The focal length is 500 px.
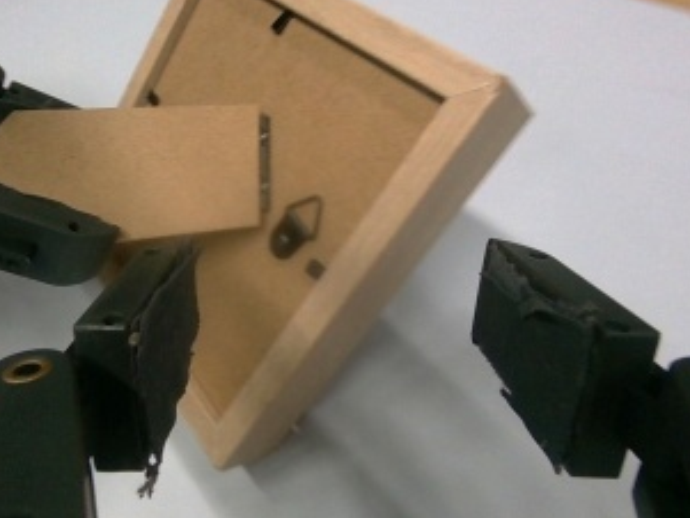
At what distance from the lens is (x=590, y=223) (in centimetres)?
21.0

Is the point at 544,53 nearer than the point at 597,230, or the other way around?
the point at 597,230

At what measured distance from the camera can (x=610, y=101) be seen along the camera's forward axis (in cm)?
25.6

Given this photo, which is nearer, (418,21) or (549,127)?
(549,127)

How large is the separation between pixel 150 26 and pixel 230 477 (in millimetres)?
292

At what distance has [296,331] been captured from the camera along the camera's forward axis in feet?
0.40

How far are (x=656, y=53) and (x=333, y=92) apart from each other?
0.23 m

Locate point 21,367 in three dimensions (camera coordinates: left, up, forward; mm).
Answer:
(41, -14, 59)

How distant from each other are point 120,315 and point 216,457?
0.08 meters

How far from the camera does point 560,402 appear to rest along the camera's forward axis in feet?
0.25

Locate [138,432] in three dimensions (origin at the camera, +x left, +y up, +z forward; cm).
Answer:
(2.8, -2.4, 6.6)

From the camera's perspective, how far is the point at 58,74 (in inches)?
11.19

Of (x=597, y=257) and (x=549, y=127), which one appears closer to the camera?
(x=597, y=257)

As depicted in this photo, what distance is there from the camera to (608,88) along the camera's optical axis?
26.3cm

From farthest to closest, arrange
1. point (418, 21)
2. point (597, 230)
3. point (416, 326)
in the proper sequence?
point (418, 21) → point (597, 230) → point (416, 326)

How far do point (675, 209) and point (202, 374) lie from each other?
0.636ft

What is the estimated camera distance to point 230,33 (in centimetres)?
15.2

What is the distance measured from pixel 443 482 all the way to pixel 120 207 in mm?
123

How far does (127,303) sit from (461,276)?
0.481 ft

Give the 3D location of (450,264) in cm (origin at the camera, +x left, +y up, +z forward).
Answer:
(-4.0, -0.2, 19.8)

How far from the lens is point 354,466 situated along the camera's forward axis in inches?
6.00

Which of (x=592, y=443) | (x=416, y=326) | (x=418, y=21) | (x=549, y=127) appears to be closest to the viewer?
(x=592, y=443)

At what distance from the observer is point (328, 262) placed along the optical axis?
0.13 meters
